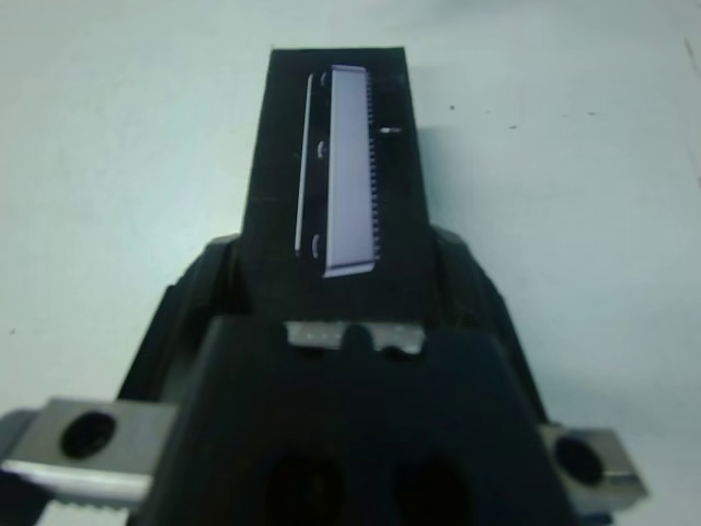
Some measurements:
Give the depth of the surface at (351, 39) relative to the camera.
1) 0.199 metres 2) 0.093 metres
1)
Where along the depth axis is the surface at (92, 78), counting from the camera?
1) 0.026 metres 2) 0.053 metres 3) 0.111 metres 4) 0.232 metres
4)
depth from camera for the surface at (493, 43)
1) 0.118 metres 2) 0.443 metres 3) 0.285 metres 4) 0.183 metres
4)
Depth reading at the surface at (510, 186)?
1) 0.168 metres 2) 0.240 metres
1)
